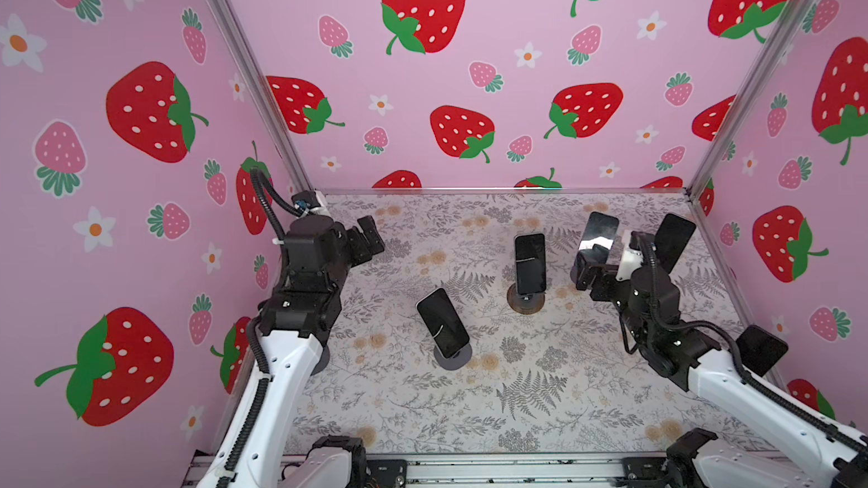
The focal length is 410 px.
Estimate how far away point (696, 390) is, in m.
0.564
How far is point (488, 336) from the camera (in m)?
0.942
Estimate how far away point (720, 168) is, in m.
1.164
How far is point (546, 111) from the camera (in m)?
1.072
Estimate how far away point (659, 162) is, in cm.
120.0
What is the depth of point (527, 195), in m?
1.241
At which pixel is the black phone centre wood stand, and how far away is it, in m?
(530, 250), 0.909 m
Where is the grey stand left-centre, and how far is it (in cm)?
(453, 362), 89.9 cm
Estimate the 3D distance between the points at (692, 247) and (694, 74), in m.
0.444
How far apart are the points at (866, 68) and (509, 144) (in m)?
0.742
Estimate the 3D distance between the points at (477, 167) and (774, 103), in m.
0.748
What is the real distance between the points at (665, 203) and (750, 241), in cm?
25.8
